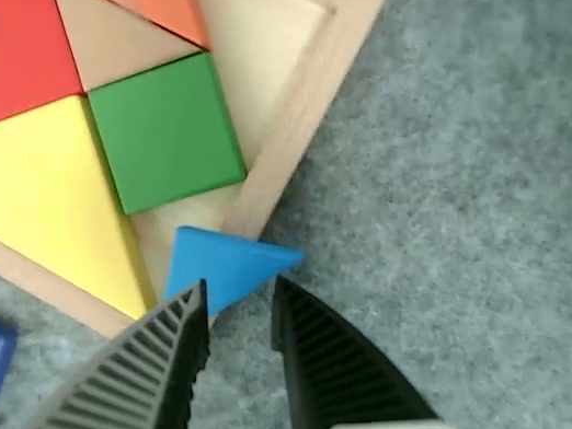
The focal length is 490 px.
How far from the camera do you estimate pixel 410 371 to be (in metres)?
0.141

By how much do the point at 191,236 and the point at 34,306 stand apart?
0.062 metres

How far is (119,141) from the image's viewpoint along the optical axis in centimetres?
13.4

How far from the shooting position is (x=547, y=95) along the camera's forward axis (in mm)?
131

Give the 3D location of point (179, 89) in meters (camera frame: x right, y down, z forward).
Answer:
(-0.028, -0.033, 0.131)

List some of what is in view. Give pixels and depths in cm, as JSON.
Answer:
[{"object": "tan triangle", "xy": [118, 43], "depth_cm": 13.2}, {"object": "green square", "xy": [166, 129], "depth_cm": 13.2}, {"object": "light-blue triangle", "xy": [224, 262], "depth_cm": 12.8}]

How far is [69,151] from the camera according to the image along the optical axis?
13.6 cm

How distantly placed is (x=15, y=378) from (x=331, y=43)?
139 mm

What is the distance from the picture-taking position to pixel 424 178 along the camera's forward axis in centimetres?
13.6

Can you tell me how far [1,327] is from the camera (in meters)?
0.150

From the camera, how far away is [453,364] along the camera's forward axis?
0.140 m

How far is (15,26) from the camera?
13.4cm

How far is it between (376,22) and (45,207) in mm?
104

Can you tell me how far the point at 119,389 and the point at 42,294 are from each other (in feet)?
0.232

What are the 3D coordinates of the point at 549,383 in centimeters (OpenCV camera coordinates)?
(7.2, 4.6, 13.8)
